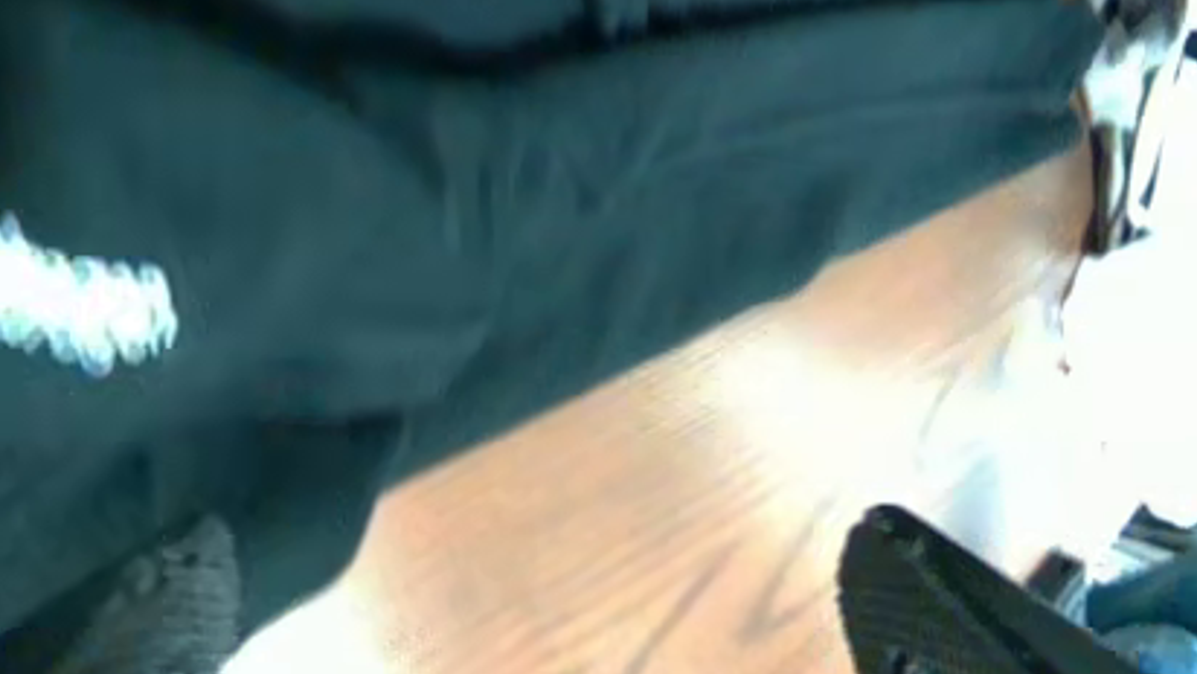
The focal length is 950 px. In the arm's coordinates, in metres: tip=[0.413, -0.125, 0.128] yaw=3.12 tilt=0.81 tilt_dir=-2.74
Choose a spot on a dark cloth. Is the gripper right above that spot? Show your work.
Dark cloth: pixel (100, 45)
Where the gripper would land: (179, 363)
Gap right in the picture ≈ -0.009 m
Gap up in the picture ≈ 0.052 m
Picture right, in the arm's axes = (cos(yaw), sin(yaw)) = (cos(3.12), sin(3.12)) = (-1.000, 0.022)
Picture up, in the arm's axes = (-sin(yaw), cos(yaw)) = (-0.022, -1.000)
Move = gap right · picture right + gap up · picture up = -0.009 · (-1.000, 0.022) + 0.052 · (-0.022, -1.000) = (0.008, -0.052) m
Target = tip + move = (0.413, -0.125) + (0.008, -0.052) = (0.421, -0.177) m
Distance to move = √(0.008² + (-0.052)²) = 0.053 m
Lined up (within 0.02 m)? 0.053 ≥ 0.02, so no
